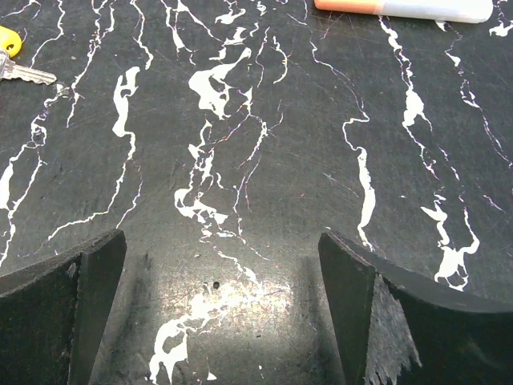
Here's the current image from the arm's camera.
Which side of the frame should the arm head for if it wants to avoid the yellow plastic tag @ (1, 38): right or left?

Right

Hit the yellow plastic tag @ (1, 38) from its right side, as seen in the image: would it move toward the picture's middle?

No

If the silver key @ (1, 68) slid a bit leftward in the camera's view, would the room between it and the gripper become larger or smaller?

Larger

